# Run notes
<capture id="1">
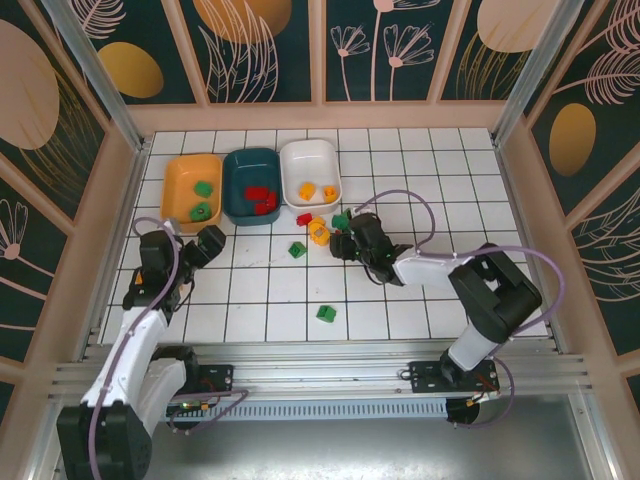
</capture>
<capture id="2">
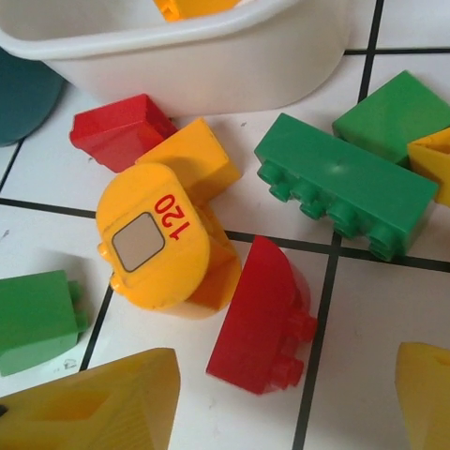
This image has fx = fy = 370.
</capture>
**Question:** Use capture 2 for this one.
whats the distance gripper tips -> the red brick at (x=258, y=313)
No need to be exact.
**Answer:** 3 cm

